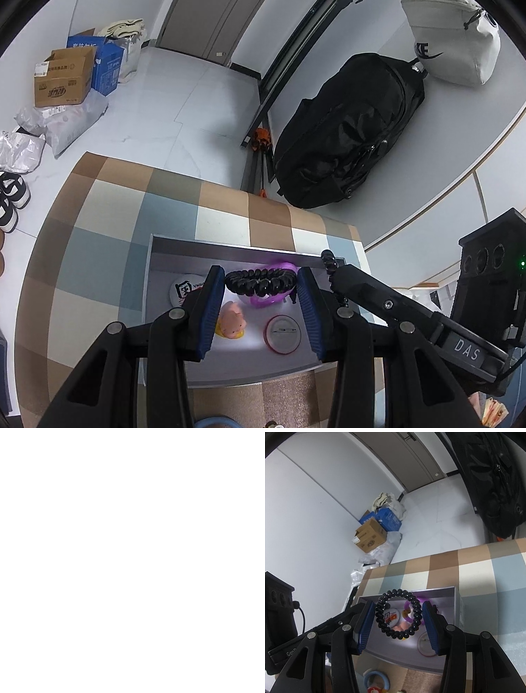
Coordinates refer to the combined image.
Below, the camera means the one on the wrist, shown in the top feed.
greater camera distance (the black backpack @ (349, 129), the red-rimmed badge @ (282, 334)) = black backpack
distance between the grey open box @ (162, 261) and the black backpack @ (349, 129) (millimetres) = 399
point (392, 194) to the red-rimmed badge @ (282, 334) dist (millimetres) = 385
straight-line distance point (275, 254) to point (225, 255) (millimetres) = 40
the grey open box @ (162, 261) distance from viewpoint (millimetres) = 156
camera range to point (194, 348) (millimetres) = 61
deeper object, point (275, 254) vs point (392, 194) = point (392, 194)
